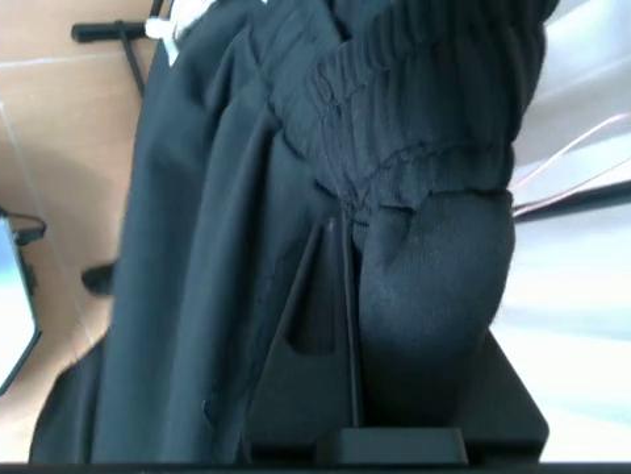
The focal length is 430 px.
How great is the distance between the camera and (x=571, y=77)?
0.710 meters

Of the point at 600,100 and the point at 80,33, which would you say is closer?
the point at 600,100

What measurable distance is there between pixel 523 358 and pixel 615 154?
0.549m

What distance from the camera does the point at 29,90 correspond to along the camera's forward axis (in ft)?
3.516

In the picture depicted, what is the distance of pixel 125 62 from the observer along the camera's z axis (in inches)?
47.15

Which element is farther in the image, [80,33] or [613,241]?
[80,33]

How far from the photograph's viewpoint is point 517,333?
39.80 inches

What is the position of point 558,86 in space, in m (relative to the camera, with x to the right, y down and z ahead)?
(0.442, -0.274, 0.735)

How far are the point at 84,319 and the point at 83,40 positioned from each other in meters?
0.742

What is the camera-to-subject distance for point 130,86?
1.198 metres

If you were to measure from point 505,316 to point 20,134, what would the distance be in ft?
4.188

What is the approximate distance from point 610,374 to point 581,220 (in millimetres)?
339

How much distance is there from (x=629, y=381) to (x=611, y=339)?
0.093 meters

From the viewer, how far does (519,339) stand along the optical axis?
1.013m

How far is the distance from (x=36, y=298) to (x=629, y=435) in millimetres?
1371

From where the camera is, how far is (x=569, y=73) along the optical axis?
0.708 metres

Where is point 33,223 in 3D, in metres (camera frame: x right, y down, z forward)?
(-0.599, -0.029, 0.913)

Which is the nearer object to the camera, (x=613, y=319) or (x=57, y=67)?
(x=613, y=319)

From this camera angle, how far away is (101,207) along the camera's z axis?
1126 millimetres

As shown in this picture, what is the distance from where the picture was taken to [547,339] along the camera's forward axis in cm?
93.9

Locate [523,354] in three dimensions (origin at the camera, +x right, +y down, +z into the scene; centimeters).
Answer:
(51.7, 29.2, 100.9)
